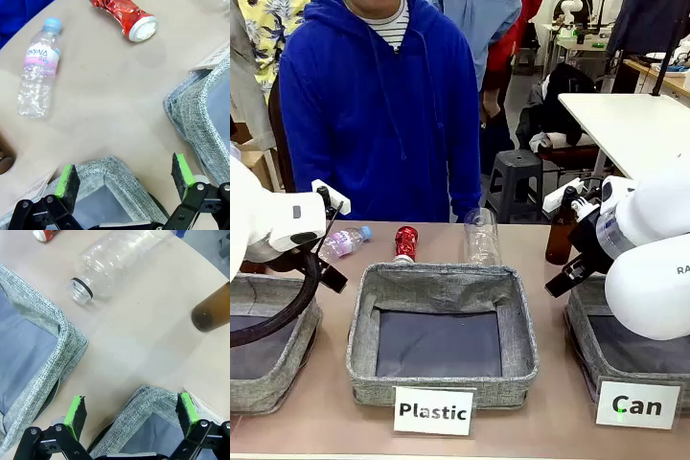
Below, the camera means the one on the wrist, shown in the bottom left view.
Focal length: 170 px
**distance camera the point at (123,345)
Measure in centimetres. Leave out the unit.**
27.2

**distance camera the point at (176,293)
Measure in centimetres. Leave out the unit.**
29.5

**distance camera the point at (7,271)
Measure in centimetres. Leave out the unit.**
16.5

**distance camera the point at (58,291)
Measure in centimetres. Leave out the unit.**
27.9

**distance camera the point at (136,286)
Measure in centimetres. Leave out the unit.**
29.0

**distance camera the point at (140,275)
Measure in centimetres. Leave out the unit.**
29.5

